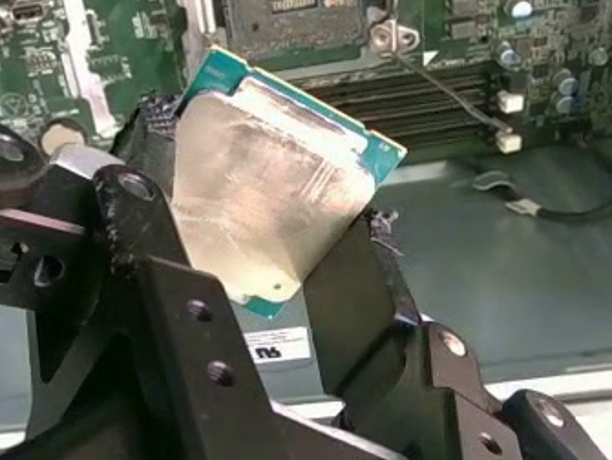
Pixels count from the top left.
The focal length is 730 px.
- please estimate depth for the point at (x=50, y=282)
In centimeters, please.
- 10.5 cm
- How much distance lies between the point at (x=114, y=420) and the point at (x=198, y=234), point to point (centimeters)?
- 8.0 cm
- How far does the camera sit from the point at (x=506, y=125) (centimeters)?
- 33.2 cm
